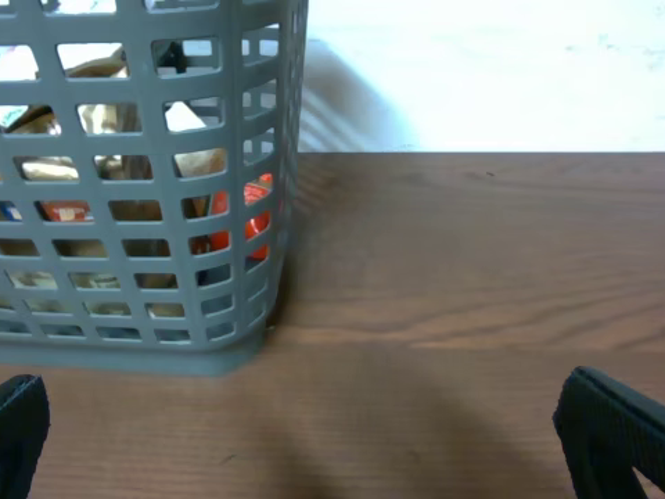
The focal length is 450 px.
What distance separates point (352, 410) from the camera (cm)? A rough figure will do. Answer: Somewhere near 29cm.
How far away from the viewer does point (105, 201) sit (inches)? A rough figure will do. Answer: Close to 8in.
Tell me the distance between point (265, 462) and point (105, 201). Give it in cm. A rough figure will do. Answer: That's roughly 17cm.
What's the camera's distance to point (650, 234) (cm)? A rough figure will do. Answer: 46cm from the camera.
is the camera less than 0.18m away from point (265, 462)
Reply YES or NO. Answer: NO
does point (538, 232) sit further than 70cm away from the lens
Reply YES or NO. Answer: NO
